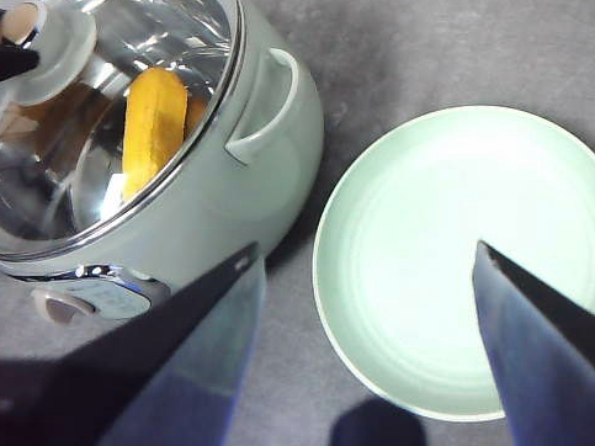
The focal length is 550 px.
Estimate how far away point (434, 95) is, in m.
0.439
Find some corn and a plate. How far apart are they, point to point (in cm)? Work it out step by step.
Corn: at (158, 94), depth ≈ 43.3 cm
Plate: at (462, 175), depth ≈ 38.9 cm
Difference in the image plane ≈ 23.7 cm
Depth difference = 43.3 - 38.9 = 4.4 cm
Total distance = √(difference in the image plane² + depth difference²) = √(23.7² + 4.4²) = 24.1 cm
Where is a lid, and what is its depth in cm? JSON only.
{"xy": [73, 143], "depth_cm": 44.6}
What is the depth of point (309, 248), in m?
0.415
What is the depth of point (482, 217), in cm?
37.1
